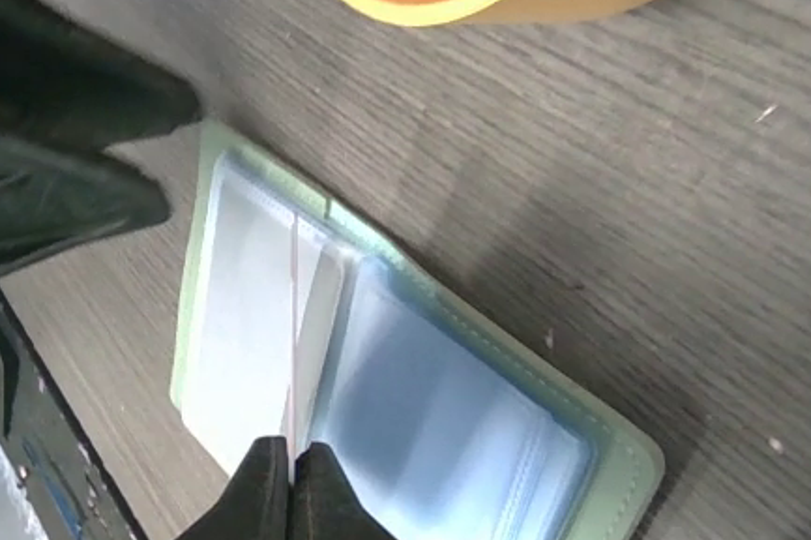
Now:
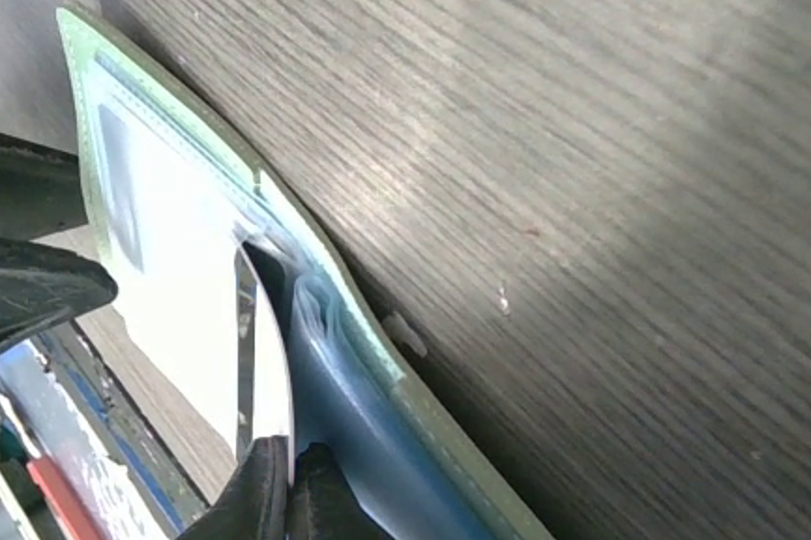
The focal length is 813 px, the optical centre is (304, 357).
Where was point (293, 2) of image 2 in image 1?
[431, 149]
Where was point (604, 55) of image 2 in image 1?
[638, 180]
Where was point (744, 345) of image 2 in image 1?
[706, 343]
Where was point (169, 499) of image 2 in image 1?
out of view
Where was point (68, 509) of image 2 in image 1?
out of view
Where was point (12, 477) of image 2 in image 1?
out of view
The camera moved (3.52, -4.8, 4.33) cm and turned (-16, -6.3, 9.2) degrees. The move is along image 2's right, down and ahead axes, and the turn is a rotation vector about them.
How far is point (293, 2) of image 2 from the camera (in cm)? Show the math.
Same point in image 1: (431, 149)
Lens distortion: small
Without the rotation = (431, 149) rotated by (16, 6.3, -9.2) degrees = (487, -156)
Shift in x = 487 - 293 = 194 px
Pixels from centre = 487 - 304 = 183 px
Depth = (focal length · move right - pixels from centre · move ahead) / shift = (813 · 3.52 - 183 · 4.33) / 194 = (2861.76 - 792.39) / 194 = 2069.37 / 194 = 10.7 cm
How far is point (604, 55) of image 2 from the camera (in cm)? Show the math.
Same point in image 1: (638, 180)
Lens distortion: small
Without the rotation = (638, 180) rotated by (16, 6.3, -9.2) degrees = (738, -170)
Shift in y = -170 - 55 = -225 px
Pixels from centre = -170 - 357 = -527 px
Depth = (focal length · move down - pixels from centre · move ahead) / shift = (813 · (-4.8) - (-527) · 4.33) / (-225) = (-3902.4 - (-2281.91)) / (-225) = -1620.49 / (-225) = 7.2 cm
